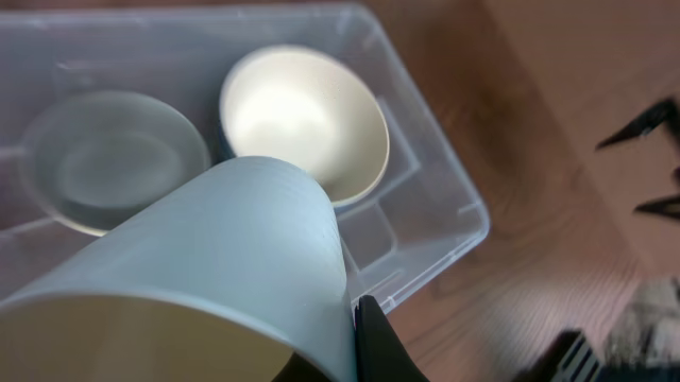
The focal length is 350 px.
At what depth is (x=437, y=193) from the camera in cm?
40.7

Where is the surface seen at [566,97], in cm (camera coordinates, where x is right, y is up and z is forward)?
(56.1, 23.6, 85.3)

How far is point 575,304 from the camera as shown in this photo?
1.930 ft

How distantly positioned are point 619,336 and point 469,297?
376mm

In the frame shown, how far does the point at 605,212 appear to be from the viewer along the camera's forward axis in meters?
0.75

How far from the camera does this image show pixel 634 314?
0.67 meters

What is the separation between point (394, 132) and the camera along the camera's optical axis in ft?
1.30

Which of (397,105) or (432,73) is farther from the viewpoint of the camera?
(432,73)

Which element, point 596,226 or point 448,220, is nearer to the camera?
point 448,220

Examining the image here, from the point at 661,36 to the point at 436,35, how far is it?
671mm

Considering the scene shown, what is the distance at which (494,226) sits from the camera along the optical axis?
55.6 cm

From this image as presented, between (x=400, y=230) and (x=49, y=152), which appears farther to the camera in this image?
(x=400, y=230)

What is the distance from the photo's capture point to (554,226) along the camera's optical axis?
63.9 cm

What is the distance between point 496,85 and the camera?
718mm

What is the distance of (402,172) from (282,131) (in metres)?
0.16

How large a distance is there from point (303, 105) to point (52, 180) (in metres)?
0.23

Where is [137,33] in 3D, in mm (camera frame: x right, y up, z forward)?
(-149, 116, 249)
